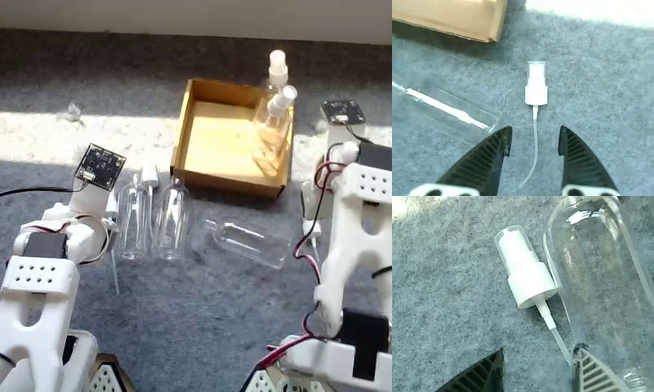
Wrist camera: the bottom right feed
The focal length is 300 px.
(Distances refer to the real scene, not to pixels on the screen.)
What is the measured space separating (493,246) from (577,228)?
0.049m

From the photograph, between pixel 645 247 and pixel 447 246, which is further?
pixel 447 246

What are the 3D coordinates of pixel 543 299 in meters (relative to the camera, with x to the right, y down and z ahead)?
(0.011, 0.003, 0.158)

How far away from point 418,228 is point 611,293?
122 millimetres

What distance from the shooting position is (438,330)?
0.181m

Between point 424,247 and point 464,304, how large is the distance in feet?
0.146

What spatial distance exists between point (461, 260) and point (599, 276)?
81 millimetres

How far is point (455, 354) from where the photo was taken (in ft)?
0.581

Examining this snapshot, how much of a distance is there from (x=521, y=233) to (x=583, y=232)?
0.033m

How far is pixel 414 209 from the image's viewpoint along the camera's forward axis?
7.59 inches

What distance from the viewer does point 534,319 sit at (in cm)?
17.0

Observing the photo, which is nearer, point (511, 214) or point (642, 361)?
point (642, 361)

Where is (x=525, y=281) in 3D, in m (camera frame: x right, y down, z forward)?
(0.002, -0.006, 0.154)

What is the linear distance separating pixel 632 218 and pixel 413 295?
134 mm

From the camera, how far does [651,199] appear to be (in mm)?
166

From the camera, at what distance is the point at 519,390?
167 mm

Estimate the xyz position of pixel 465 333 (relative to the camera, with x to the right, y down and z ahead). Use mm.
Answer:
(-34, 23, 177)

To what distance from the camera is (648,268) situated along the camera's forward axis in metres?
0.162

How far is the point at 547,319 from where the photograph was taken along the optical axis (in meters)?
0.157

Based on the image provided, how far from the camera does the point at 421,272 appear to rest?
187mm
